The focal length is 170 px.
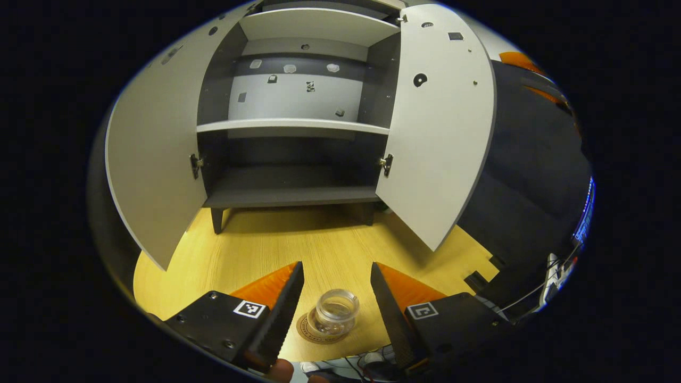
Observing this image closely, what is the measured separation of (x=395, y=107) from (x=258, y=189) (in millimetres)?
394

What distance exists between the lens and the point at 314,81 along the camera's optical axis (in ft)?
1.555

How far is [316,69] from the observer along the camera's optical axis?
1.470 ft

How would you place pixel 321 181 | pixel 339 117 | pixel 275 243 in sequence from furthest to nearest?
1. pixel 339 117
2. pixel 321 181
3. pixel 275 243

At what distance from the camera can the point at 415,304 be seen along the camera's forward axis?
7.6cm

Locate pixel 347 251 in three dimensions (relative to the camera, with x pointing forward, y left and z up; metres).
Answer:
(0.381, -0.019, -0.154)

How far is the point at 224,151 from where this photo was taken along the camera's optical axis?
44.0 cm

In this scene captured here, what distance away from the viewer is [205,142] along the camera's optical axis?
0.289 meters

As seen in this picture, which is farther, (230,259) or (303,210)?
(303,210)

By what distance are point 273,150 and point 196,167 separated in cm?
30.3

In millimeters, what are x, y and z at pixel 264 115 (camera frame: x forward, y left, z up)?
(497, 266, 317)

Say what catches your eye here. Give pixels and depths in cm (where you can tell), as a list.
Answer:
- round brown coaster (308,335)
- table (255,249): 34.6 cm
- cabinet (291,125): 30.3 cm
- small clear bottle (335,310)

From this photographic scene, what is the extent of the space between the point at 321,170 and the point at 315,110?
0.261 metres

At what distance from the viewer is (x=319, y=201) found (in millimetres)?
371

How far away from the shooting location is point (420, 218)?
0.281 meters

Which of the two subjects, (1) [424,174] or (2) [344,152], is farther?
(2) [344,152]

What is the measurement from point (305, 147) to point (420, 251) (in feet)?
1.684

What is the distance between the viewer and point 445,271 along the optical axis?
0.331 metres
